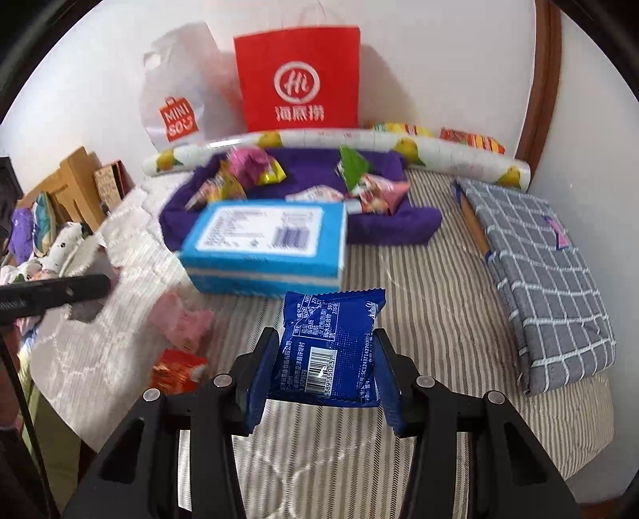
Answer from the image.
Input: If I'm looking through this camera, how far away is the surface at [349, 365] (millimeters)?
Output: ~104 mm.
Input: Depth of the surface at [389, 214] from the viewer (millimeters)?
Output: ~282 mm.
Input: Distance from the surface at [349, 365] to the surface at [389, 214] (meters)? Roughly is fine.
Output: ~0.22 m.
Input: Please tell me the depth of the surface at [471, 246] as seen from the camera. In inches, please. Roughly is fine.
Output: ~11 in.
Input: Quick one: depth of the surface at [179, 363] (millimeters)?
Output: ~170 mm.
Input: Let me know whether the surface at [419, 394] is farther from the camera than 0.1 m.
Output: No.
